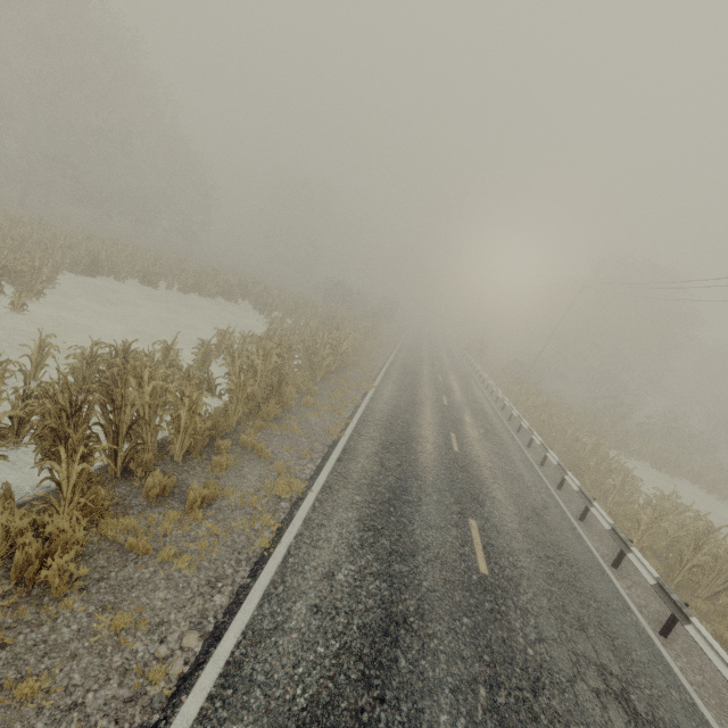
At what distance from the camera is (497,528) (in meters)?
8.69

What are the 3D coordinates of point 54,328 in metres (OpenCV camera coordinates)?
(-10.90, -1.26, 12.80)

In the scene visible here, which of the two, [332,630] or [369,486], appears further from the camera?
[369,486]

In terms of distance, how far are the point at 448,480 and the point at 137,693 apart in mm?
8021

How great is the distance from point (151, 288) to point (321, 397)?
1522 cm

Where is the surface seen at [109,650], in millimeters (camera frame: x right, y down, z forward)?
(-2751, 3096, 3939)

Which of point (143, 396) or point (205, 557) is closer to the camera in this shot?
point (205, 557)

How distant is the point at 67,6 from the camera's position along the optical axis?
23500 millimetres

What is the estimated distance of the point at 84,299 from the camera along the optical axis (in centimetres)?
1709

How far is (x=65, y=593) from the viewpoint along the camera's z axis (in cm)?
425

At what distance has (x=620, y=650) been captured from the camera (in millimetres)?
6375

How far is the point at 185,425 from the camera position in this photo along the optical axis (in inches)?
282

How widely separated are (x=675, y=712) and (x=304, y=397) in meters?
10.6

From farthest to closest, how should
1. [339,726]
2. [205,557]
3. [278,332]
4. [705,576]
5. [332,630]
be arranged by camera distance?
[278,332]
[705,576]
[205,557]
[332,630]
[339,726]

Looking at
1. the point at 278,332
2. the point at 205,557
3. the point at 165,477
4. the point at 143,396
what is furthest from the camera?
the point at 278,332

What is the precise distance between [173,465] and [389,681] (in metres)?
5.21

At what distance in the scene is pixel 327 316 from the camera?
99.6ft

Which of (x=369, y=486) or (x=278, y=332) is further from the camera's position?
(x=278, y=332)

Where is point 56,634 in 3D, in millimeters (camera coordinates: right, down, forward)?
(-3300, 2898, 3904)

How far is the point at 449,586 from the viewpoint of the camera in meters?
6.28

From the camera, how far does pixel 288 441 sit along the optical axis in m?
9.63
